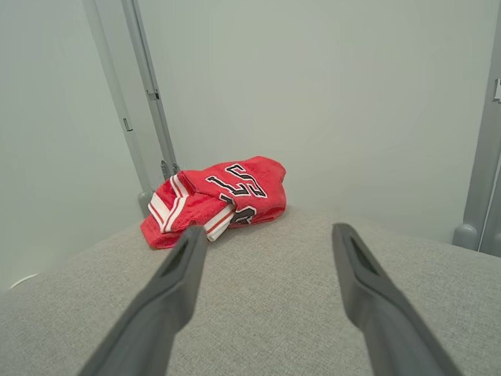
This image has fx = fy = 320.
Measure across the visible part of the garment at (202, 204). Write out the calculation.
True span ≈ 19.7 cm
Edges: (150, 215), (283, 189)
Span in the image = √((283 − 150)² + (215 − 189)²) = 136 px
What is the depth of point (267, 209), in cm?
42.7
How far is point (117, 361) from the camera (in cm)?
6.2
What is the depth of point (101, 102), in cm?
81.6
